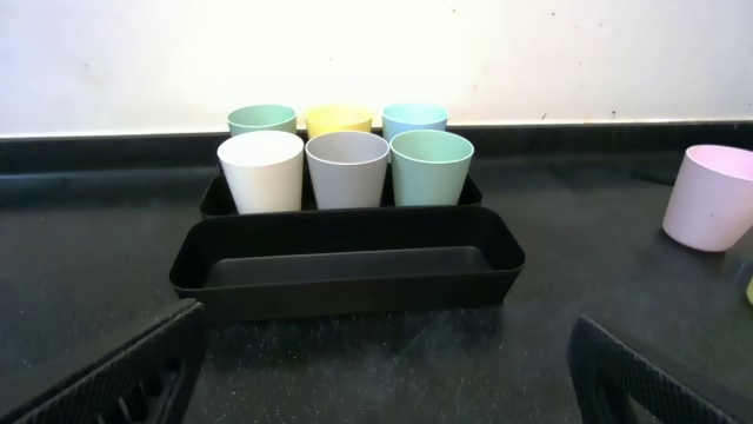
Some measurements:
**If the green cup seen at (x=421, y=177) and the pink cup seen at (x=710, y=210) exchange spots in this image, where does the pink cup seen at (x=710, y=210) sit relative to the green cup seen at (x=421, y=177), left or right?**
left

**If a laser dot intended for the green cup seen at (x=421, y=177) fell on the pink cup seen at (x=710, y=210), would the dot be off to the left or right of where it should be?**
right

